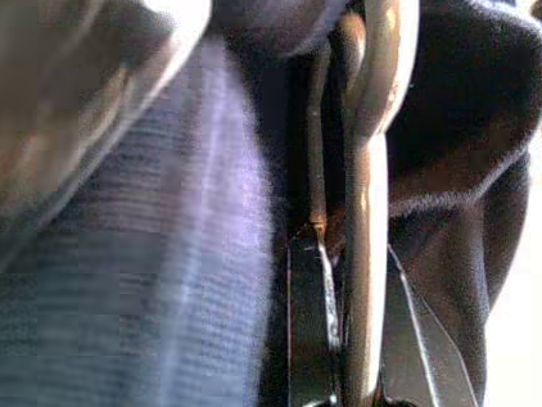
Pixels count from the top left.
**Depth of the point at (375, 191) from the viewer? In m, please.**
0.066

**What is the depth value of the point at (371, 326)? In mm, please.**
68

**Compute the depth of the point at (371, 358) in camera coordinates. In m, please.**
0.067

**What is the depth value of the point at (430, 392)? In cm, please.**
6.3

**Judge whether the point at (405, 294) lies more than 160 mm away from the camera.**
nope

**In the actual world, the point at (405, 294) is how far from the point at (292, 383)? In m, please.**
0.024

